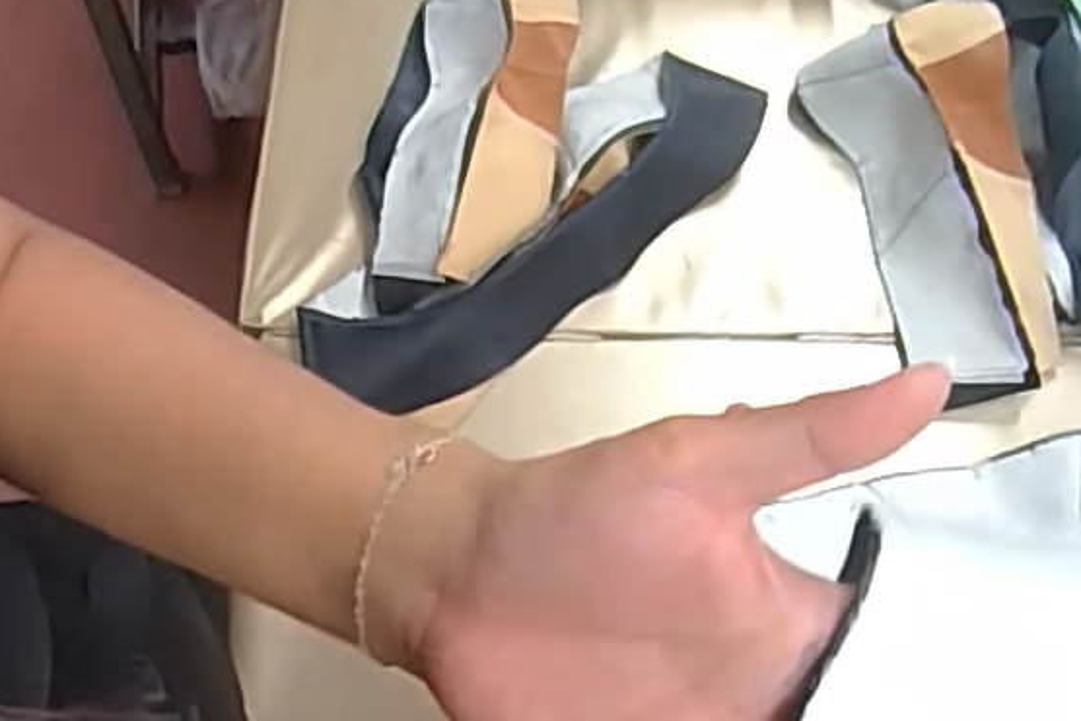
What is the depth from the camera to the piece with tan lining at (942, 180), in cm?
69.2
